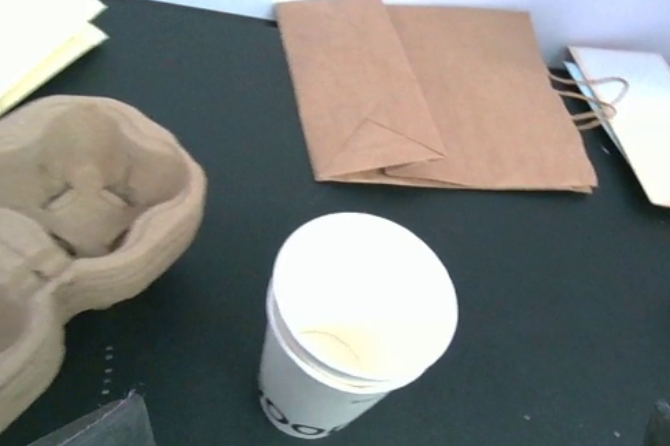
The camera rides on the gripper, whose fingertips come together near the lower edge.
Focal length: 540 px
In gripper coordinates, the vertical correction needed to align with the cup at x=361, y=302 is 7.9cm down.
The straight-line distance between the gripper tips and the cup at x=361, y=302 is 19.3cm.
